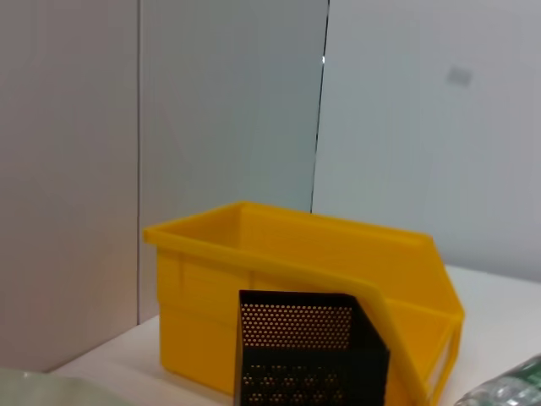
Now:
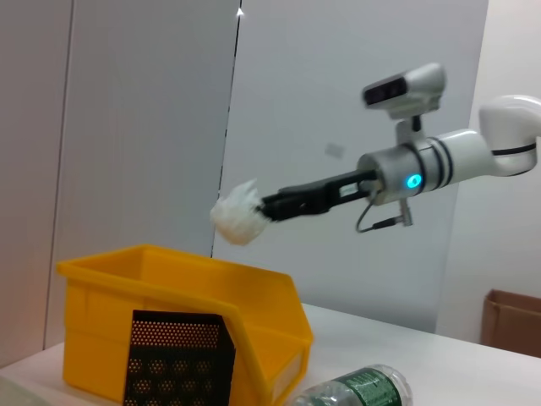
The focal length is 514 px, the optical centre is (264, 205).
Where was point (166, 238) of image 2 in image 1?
[262, 192]
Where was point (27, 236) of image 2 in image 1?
[108, 197]
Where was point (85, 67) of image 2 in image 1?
out of view
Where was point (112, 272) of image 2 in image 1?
[208, 237]
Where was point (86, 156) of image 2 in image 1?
[168, 98]
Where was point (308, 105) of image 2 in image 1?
[424, 20]
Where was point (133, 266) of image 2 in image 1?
[230, 228]
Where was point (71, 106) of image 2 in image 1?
[146, 37]
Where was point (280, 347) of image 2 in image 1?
[420, 325]
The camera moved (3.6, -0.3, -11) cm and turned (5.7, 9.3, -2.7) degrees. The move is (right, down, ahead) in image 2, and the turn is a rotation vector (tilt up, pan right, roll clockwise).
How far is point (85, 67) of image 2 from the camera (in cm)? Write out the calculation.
Match in image 1: out of view, so can't triangulate
Depth by eye: about 55.9 cm
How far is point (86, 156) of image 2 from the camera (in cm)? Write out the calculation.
Match in image 1: (168, 98)
Lens distortion: small
Corrected for the turn = (168, 98) rotated by (-5.7, -9.3, 2.7) degrees = (85, 141)
Shift in y = 141 - 156 = -15 px
Pixels from centre = 141 - 205 = -64 px
Depth = (focal length * move down - pixels from centre * move ahead) / shift = (514 * (-0.3) - (-64) * (-11)) / (-15) = (-154.2 - 704) / (-15) = -858.2 / (-15) = 57.2 cm
